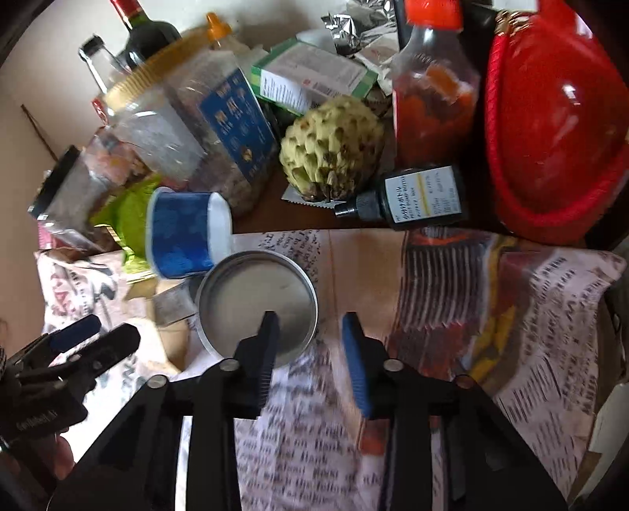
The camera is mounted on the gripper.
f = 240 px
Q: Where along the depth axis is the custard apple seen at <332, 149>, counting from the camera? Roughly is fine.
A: 0.14 metres.
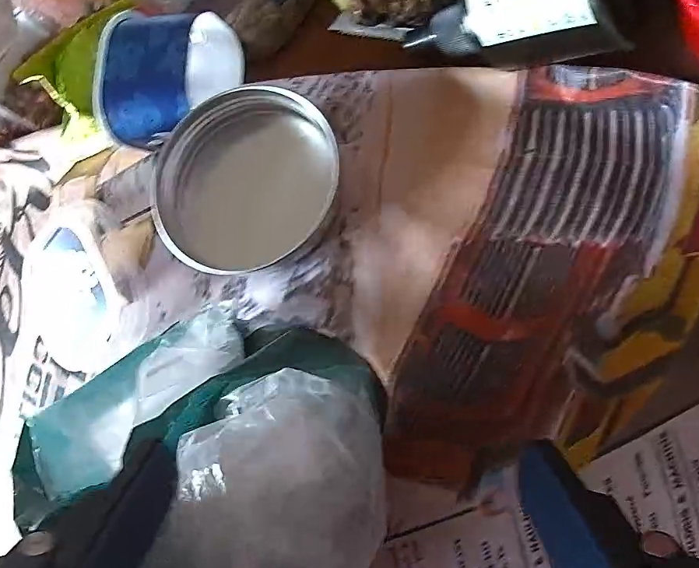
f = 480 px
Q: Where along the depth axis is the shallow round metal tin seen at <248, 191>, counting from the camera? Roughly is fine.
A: 0.18 metres.
